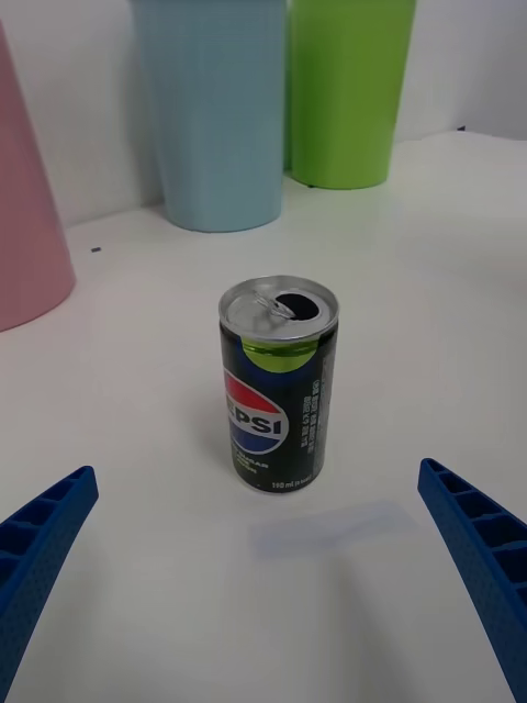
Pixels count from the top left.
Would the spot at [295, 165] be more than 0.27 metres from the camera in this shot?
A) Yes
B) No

A)

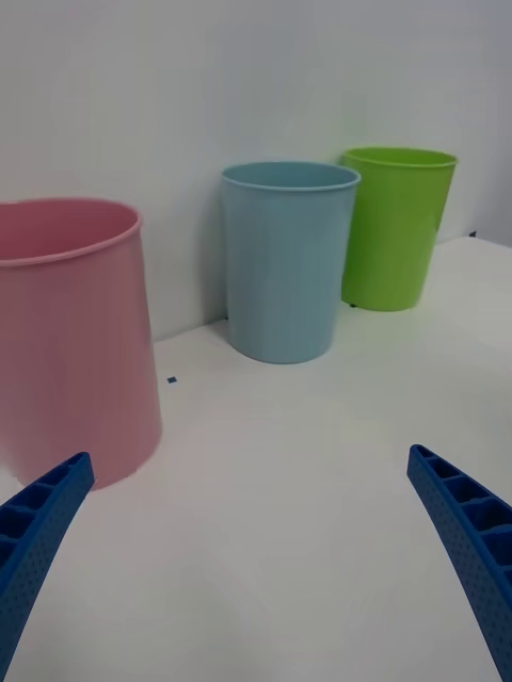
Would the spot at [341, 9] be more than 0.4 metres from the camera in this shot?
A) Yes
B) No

A)

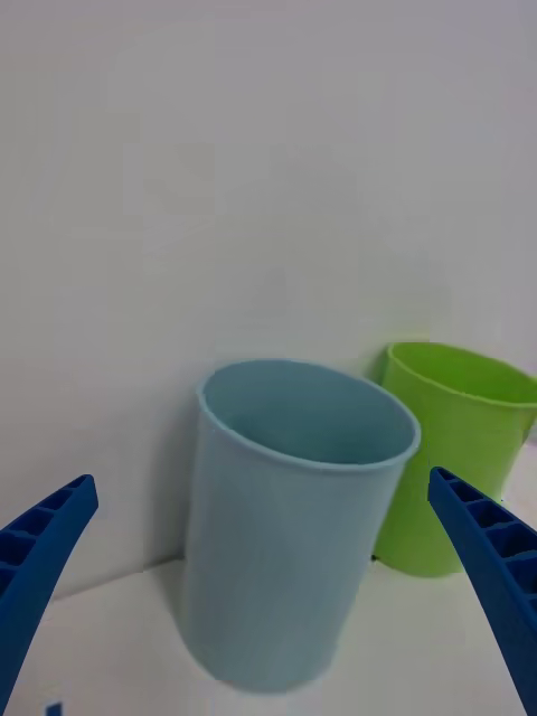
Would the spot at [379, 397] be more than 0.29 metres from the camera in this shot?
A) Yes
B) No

A)

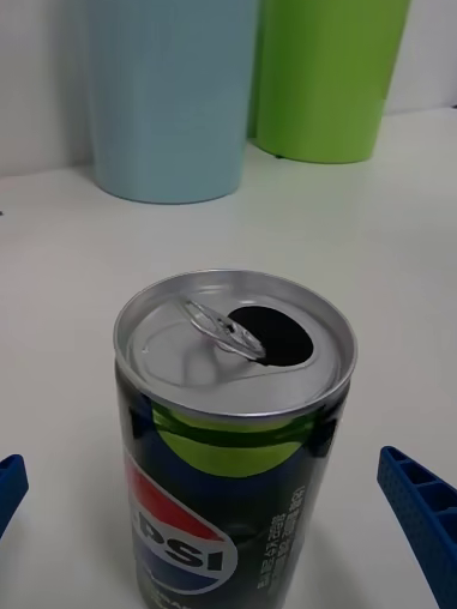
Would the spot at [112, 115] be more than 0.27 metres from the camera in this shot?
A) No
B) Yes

B)

